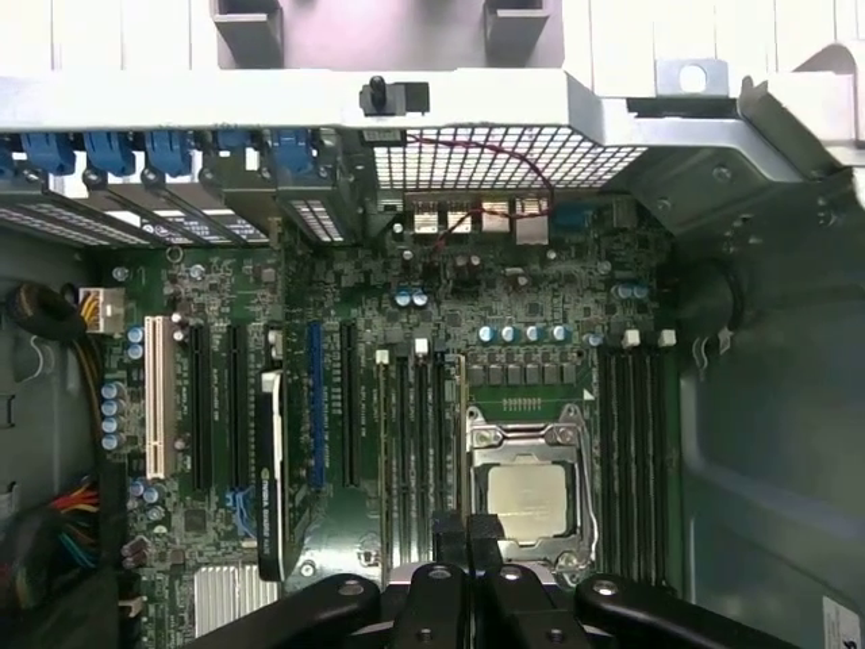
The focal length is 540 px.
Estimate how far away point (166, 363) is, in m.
0.284
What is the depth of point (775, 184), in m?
0.177
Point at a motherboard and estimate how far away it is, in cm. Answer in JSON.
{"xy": [307, 402], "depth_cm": 26.5}
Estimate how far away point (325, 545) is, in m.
0.295
